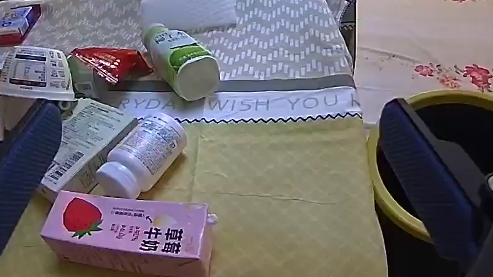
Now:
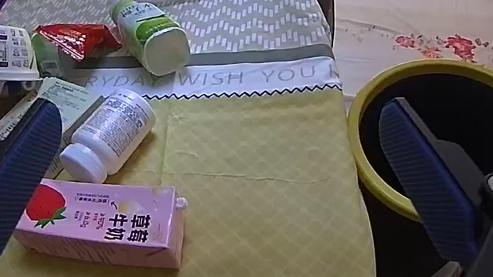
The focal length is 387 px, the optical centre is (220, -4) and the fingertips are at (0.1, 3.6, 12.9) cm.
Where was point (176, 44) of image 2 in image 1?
[208, 72]
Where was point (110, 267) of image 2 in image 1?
[142, 276]
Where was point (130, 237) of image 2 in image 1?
[164, 249]
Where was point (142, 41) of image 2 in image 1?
[176, 67]
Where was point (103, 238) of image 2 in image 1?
[138, 249]
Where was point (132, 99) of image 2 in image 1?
[166, 122]
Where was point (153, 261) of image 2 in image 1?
[183, 271]
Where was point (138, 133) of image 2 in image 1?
[171, 153]
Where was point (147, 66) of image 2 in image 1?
[179, 91]
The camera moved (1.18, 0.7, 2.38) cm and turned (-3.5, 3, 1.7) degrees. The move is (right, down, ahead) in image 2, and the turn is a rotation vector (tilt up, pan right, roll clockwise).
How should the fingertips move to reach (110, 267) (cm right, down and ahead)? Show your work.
Match in image 1: (142, 276)
Lens distortion: too large to triangulate
Depth ≈ 21.2 cm
Right of the camera ≈ -7.6 cm
Down from the camera ≈ 18.9 cm
Offset = (right, down, depth) - fingertips = (-7.6, 18.9, 21.2) - (0.1, 3.6, 12.9) = (-7.7, 15.3, 8.3) cm
Would closing now pinch that exact spot? no
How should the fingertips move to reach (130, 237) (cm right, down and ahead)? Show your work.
Match in image 1: (164, 249)
Lens distortion: too large to triangulate
Depth ≈ 20.1 cm
Right of the camera ≈ -5.5 cm
Down from the camera ≈ 15.0 cm
Offset = (right, down, depth) - fingertips = (-5.5, 15.0, 20.1) - (0.1, 3.6, 12.9) = (-5.6, 11.4, 7.2) cm
Would closing now pinch that exact spot? no
